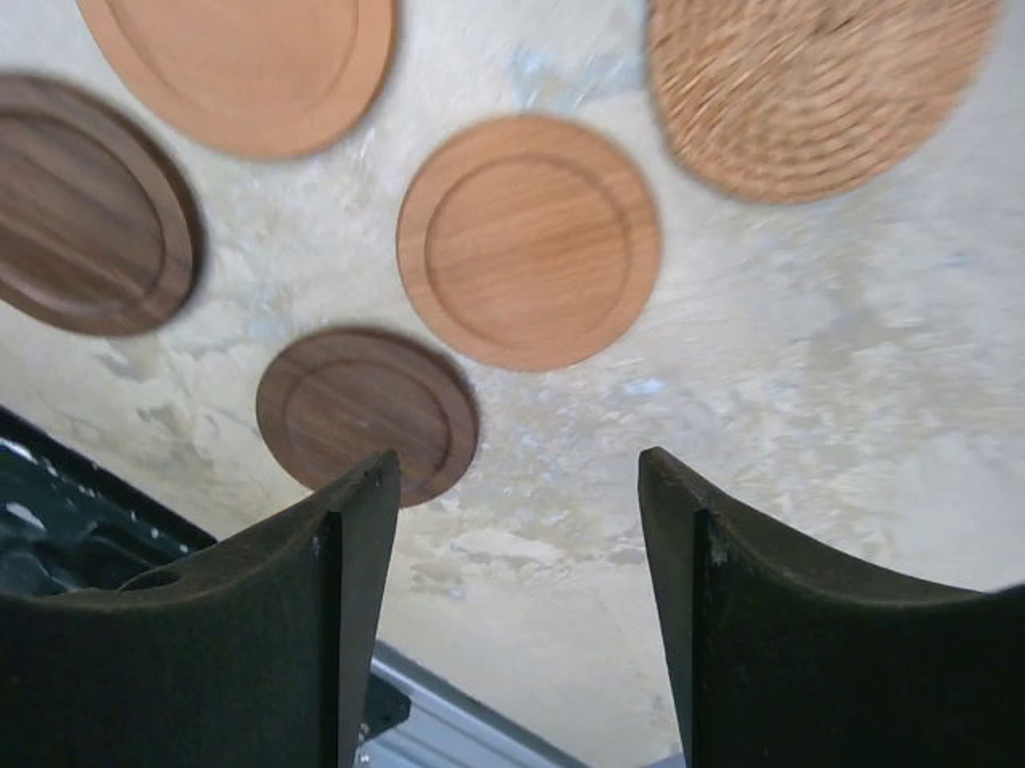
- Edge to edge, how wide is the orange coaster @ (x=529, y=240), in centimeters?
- Approximately 8.9 centimeters.
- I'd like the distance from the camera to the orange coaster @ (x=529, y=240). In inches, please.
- Approximately 8.4 inches.
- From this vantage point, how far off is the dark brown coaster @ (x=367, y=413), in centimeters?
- Approximately 25.7 centimeters.
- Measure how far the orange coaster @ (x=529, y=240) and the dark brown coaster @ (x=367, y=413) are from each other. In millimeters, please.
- Approximately 99 millimeters.
